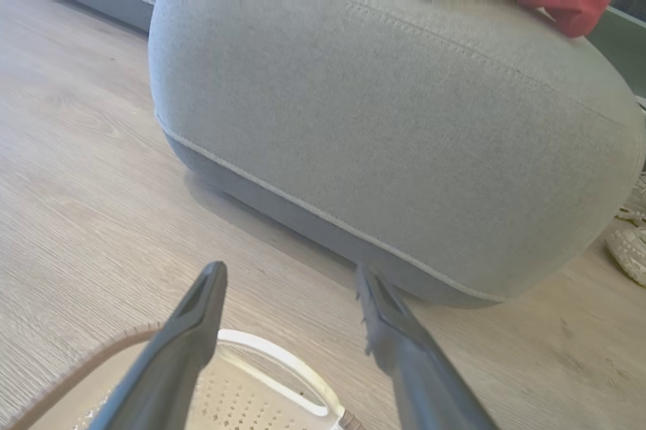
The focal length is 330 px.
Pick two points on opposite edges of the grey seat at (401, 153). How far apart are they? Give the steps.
Physical span ~ 55.1 cm
Edges: (175, 153), (645, 153)
Span in pixels = 645 - 175 = 470 px
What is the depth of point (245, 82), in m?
0.38
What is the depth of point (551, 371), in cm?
50.6
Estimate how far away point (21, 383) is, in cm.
32.9
